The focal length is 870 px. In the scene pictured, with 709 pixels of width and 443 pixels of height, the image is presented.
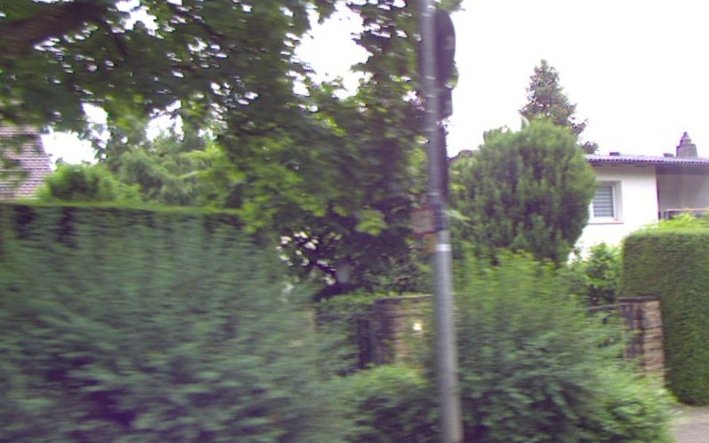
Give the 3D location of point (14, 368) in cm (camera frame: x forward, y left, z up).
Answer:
(556, 222, -92)

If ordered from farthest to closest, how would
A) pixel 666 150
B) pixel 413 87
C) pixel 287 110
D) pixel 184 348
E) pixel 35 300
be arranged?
pixel 666 150
pixel 413 87
pixel 287 110
pixel 35 300
pixel 184 348

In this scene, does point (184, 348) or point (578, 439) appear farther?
point (578, 439)

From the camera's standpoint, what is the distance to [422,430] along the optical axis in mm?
8315

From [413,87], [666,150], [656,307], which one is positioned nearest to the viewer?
[413,87]

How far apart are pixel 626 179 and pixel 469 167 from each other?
11816 millimetres

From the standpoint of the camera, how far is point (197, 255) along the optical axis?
630 centimetres

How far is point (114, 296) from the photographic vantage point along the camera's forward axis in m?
5.47

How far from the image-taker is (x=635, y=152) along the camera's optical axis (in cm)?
2703

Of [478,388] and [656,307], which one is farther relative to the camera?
[656,307]

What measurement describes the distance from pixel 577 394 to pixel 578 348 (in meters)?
0.37

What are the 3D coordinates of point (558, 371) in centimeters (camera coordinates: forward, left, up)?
(693, -161, -115)

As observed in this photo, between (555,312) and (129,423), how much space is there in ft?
12.9

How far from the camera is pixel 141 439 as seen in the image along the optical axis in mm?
5062

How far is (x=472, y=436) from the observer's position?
720 centimetres

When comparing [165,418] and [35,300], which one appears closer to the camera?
[165,418]

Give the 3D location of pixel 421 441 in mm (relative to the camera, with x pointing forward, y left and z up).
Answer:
(8197, -626, -2011)

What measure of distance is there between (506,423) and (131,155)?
17.1m

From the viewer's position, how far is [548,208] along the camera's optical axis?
54.3 feet

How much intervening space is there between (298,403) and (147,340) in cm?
104

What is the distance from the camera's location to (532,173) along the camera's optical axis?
670 inches

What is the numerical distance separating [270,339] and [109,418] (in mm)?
1231

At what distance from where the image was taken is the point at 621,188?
27.4m
